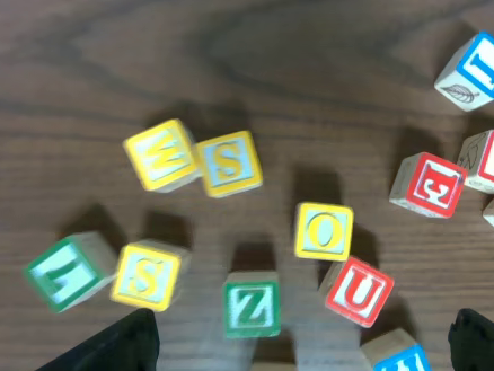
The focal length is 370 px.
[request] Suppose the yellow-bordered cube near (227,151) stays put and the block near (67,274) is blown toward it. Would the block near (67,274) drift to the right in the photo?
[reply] Yes
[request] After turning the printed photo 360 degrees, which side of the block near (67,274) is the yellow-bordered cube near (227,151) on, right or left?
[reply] Right
